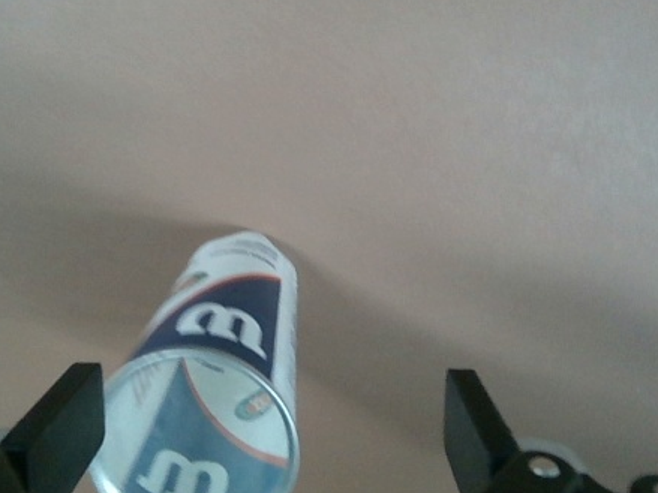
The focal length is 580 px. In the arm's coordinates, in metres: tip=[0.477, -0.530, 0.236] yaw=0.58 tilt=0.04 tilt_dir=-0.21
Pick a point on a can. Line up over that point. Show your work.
Can: pixel (198, 456)
Where the gripper would land: (289, 232)
Gap right in the picture: about -0.035 m
Gap up in the picture: about -0.056 m
Picture right, in the arm's axes = (cos(yaw), sin(yaw)) = (cos(0.58), sin(0.58)) = (0.836, 0.548)
Picture up, in the arm's axes = (-sin(yaw), cos(yaw)) = (-0.548, 0.836)
Move = gap right * picture right + gap up * picture up = -0.035 * (0.836, 0.548) + (-0.056) * (-0.548, 0.836) = (0.001, -0.066) m
New position = tip + move = (0.477, -0.530) + (0.001, -0.066) = (0.478, -0.596) m
Distance to move = sqrt(0.001^2 + (-0.066)^2) = 0.066 m
Lined up before the move (within 0.02 m)? 0.066 >= 0.02, so no
